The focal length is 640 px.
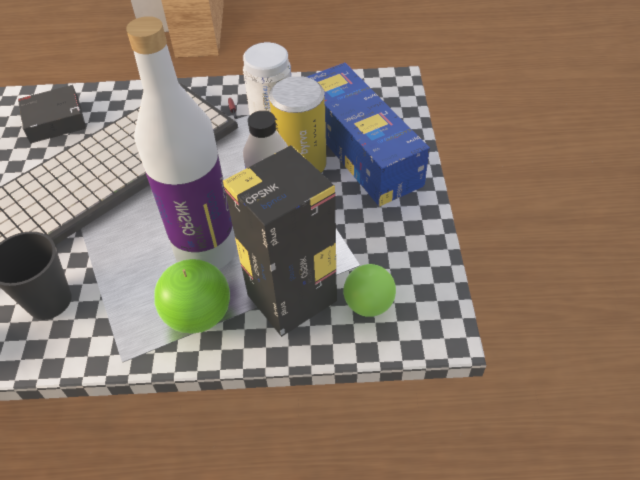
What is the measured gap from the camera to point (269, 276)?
60.5cm

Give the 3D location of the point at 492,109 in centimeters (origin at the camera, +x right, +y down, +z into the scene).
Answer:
(59.5, -45.0, 218.9)

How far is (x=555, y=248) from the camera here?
1807mm

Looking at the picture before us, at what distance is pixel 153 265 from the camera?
0.752 m

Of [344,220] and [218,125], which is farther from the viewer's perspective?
[218,125]

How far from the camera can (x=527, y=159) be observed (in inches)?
80.03

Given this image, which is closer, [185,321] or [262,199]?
[262,199]

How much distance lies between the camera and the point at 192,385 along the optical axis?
67.0 cm

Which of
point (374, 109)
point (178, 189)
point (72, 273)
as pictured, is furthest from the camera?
point (374, 109)

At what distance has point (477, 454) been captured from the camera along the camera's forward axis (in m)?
1.447

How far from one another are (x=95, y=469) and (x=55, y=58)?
1.661 m

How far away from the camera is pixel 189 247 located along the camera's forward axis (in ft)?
2.313

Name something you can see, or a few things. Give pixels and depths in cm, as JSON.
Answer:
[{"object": "ball", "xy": [369, 290], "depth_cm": 66.0}, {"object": "bottle", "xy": [179, 154], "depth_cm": 59.7}]

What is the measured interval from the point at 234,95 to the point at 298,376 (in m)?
0.469

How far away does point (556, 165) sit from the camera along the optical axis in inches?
79.22

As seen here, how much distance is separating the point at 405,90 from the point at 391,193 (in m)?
0.226

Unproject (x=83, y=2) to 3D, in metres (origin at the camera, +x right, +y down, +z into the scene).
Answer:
(-1.005, -1.009, 2.698)

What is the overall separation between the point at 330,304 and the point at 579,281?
124.1cm
